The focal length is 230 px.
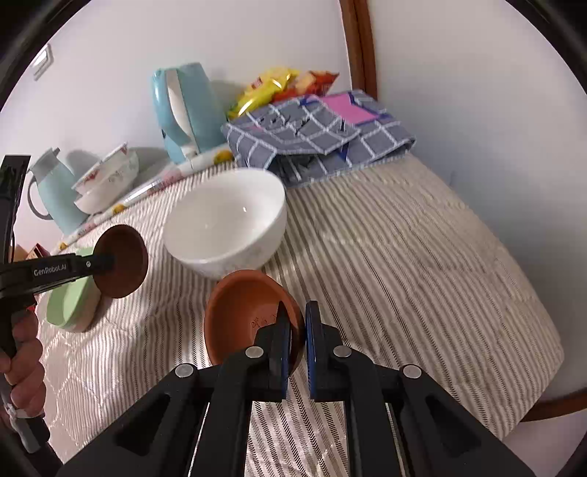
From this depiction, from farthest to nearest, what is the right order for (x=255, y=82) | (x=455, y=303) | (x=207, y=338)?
(x=255, y=82) > (x=455, y=303) > (x=207, y=338)

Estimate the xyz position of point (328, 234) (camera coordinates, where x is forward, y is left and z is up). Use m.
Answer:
(0.234, -0.032, 0.016)

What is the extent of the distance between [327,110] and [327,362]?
0.365 m

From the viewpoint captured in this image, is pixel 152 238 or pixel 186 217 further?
pixel 152 238

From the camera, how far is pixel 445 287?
0.573 feet

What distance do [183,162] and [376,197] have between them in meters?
0.338

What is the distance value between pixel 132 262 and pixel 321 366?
0.208 m

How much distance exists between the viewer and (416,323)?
0.161m

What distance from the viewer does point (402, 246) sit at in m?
0.211

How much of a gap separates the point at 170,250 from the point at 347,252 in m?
0.164

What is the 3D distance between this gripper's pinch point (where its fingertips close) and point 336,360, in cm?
5.8

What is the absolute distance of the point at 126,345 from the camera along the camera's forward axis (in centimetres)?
18.3

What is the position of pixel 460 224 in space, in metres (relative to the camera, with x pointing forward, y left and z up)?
(0.215, -0.192, 0.030)

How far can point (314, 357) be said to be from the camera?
0.077 metres

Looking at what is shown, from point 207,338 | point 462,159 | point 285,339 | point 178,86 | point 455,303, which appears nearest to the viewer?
point 285,339

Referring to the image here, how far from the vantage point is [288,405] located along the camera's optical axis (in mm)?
140

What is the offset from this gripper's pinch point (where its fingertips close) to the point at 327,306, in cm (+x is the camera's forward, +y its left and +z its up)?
(5.7, -2.4, -1.1)

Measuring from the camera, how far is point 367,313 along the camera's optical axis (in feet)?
0.576

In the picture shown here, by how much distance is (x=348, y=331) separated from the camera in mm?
169

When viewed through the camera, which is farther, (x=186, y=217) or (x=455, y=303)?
(x=186, y=217)

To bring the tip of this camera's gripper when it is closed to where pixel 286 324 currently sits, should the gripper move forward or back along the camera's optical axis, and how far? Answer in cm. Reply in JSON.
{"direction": "back", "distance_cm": 3.2}

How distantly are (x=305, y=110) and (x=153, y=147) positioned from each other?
422 mm

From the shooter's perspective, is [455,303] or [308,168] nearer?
[455,303]

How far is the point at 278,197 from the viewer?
19.8 cm

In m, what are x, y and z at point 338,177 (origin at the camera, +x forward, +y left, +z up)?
(0.296, -0.055, 0.099)

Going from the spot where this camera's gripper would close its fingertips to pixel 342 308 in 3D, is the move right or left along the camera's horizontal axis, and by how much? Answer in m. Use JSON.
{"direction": "right", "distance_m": 0.036}

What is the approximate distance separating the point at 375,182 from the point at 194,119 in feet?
1.111
